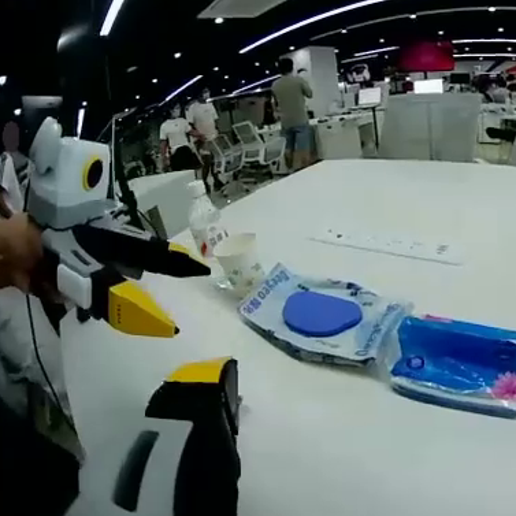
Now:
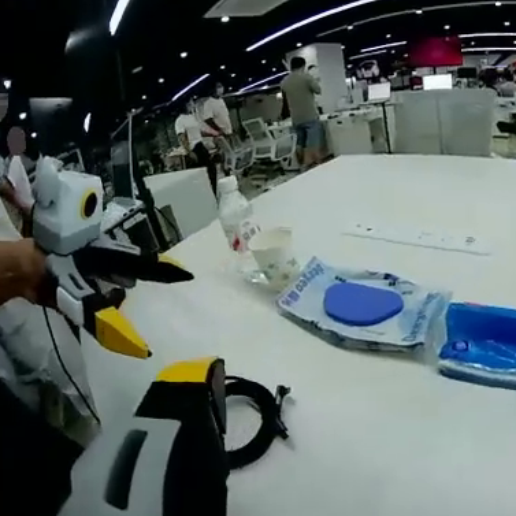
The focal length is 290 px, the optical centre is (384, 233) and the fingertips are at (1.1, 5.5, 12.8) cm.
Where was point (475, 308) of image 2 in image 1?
[433, 323]
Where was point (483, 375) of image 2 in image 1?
[438, 395]
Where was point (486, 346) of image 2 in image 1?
[443, 364]
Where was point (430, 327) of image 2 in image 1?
[383, 342]
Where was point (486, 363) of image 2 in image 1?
[441, 382]
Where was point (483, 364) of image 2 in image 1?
[438, 384]
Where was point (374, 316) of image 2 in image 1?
[331, 328]
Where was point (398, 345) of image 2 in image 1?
[351, 359]
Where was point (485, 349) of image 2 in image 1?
[441, 367]
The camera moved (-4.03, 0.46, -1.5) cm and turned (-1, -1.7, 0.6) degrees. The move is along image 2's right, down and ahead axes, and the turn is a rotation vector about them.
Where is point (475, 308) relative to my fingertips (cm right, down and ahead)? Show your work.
In image 1: (433, 323)
Lens distortion: too large to triangulate
Depth ~ 28.0 cm
Right of the camera ~ 9.3 cm
Down from the camera ~ 7.8 cm
Offset = (right, down, depth) - fingertips = (9.3, 7.8, 28.0) - (1.1, 5.5, 12.8) = (8.2, 2.3, 15.2) cm
Between the fingers? no
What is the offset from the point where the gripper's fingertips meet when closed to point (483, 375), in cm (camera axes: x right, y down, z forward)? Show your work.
In image 1: (438, 395)
Lens distortion: too large to triangulate
Depth ~ 25.3 cm
Right of the camera ~ 9.9 cm
Down from the camera ~ 14.3 cm
Offset = (right, down, depth) - fingertips = (9.9, 14.3, 25.3) - (1.1, 5.5, 12.8) = (8.8, 8.8, 12.5) cm
Between the fingers? no
